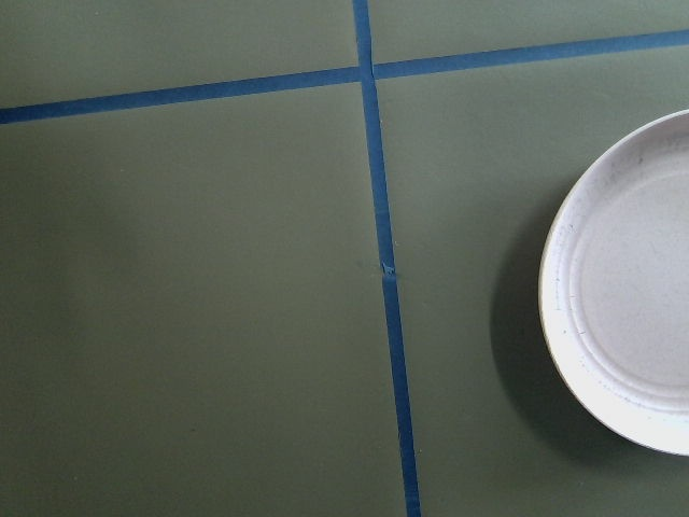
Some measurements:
Query: In this picture, how far from the camera is point (376, 334)? Roughly is fine.
Result: Approximately 35 cm.
Query: What's the distance to point (10, 410) from the camera position? Roughly is fine.
Result: Approximately 36 cm.
Query: Can the camera see the pink plate right now? Return a boolean.
Result: True
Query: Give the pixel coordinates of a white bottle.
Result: I don't see any white bottle in this image.
